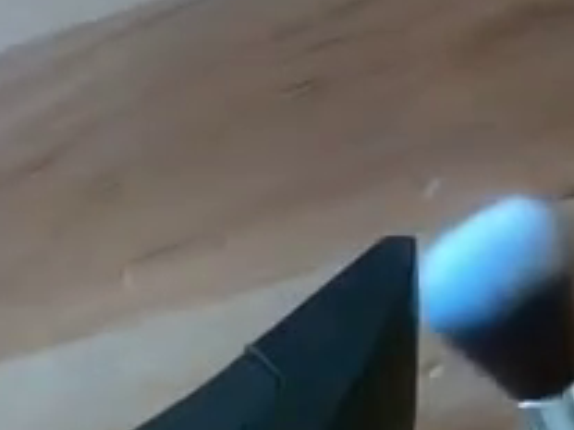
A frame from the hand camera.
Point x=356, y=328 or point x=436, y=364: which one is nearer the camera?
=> Point x=356, y=328
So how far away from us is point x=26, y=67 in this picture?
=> 133 millimetres
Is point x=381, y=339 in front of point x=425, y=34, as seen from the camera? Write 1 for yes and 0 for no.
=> 1
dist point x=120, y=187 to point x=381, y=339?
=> 68 millimetres
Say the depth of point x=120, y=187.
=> 137 millimetres
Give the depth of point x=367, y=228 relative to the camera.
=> 131 millimetres
